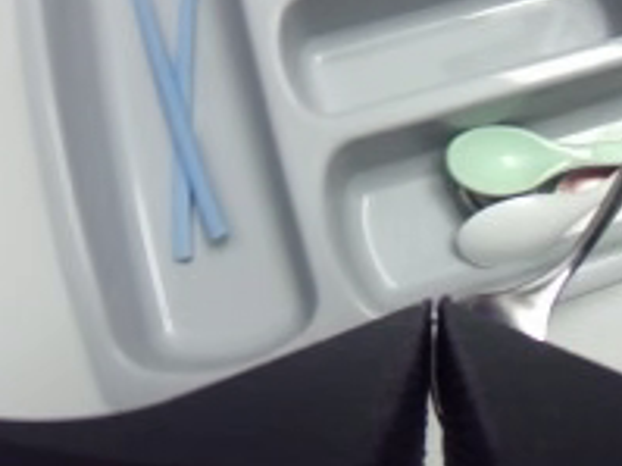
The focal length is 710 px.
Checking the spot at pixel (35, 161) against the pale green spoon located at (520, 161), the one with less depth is the pale green spoon located at (520, 161).
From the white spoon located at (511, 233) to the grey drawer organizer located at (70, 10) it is 7 in.
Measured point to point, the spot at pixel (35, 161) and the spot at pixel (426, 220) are 6 in apart.
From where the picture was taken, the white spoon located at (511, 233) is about 9 in away.
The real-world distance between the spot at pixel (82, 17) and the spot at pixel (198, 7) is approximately 2 in.
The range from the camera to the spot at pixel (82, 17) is 10 in.
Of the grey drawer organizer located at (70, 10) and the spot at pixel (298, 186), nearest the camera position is the spot at pixel (298, 186).
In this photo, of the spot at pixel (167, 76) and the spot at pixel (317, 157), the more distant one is the spot at pixel (167, 76).
